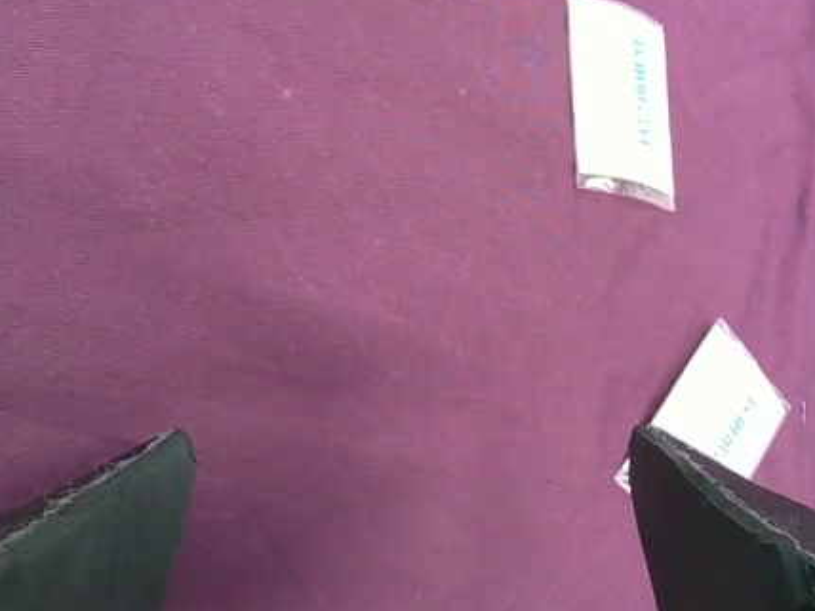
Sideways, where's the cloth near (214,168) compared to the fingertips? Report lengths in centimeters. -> 5 cm to the left.
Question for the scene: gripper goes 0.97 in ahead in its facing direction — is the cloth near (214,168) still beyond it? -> Yes.
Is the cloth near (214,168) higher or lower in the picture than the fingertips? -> Higher.
